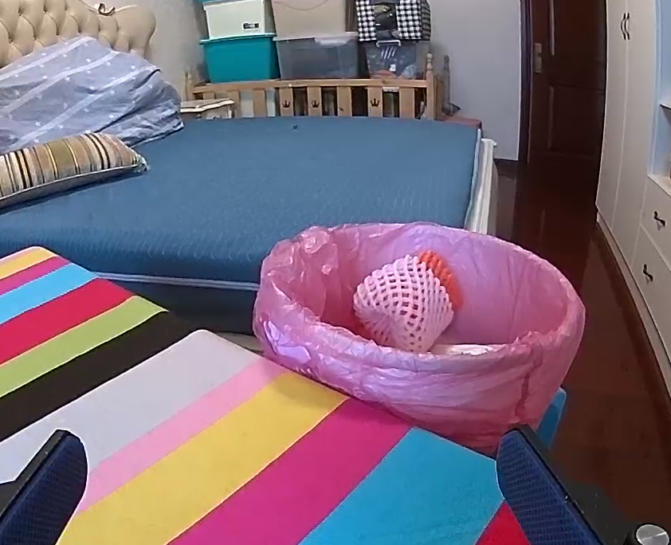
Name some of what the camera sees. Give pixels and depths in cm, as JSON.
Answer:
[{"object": "striped tablecloth", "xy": [52, 409], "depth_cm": 25.9}]

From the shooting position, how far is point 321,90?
306.4cm

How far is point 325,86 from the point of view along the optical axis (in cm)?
301.5

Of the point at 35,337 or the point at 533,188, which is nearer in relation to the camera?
the point at 35,337

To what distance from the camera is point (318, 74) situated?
304.8cm

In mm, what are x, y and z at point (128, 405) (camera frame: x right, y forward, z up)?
(-122, 265, -79)

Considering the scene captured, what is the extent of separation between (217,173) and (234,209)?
13.30 inches

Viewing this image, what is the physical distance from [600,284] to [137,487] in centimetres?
214.1

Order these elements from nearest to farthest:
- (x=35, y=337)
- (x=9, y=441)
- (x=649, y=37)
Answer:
(x=9, y=441) < (x=35, y=337) < (x=649, y=37)

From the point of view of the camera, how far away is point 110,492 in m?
0.20

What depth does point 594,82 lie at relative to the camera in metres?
3.03

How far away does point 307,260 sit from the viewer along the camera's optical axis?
36.4 cm

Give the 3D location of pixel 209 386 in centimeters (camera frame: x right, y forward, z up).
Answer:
(-7.5, 28.5, -6.9)

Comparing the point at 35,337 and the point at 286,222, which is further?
the point at 286,222

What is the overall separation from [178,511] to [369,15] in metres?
3.11

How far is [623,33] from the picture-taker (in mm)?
1837

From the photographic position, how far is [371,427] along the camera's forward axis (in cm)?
25.3

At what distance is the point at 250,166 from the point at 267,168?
0.08m
